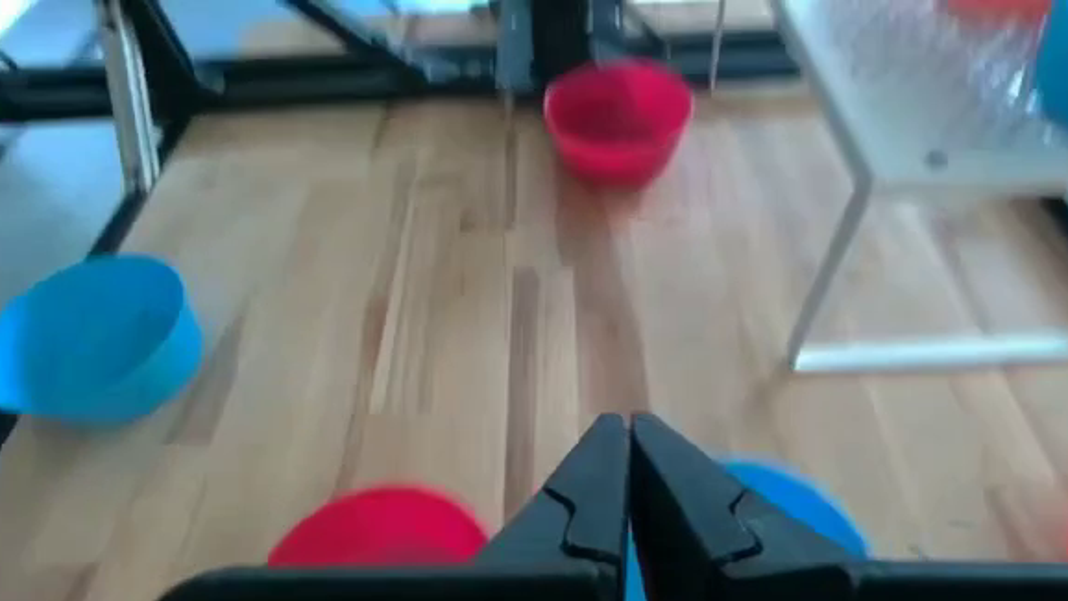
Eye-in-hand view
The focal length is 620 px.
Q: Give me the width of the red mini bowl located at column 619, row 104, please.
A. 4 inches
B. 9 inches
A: A
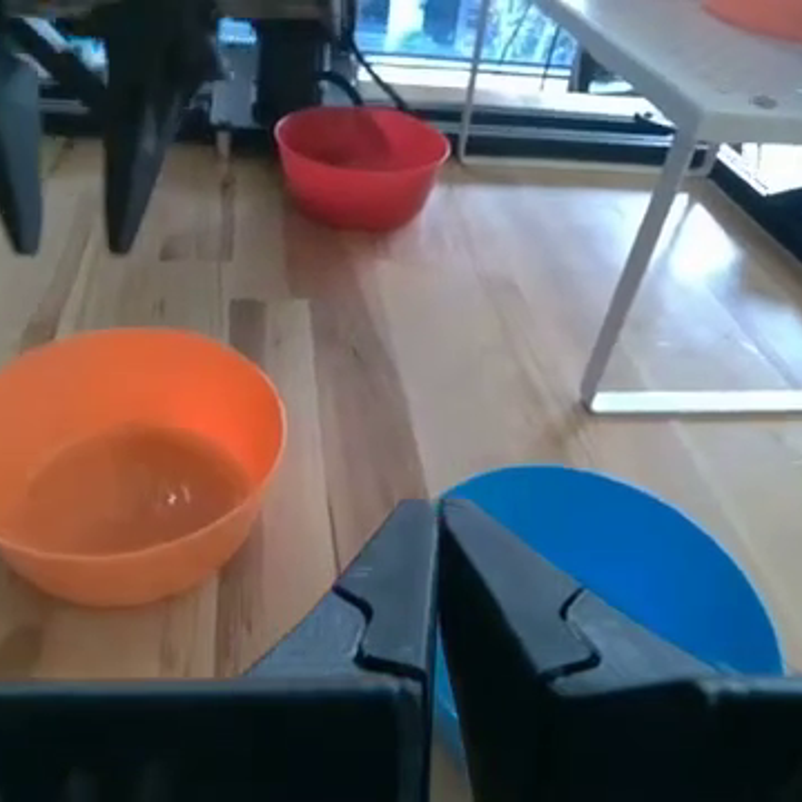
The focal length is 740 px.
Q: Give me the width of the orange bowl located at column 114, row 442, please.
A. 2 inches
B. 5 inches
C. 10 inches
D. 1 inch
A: B
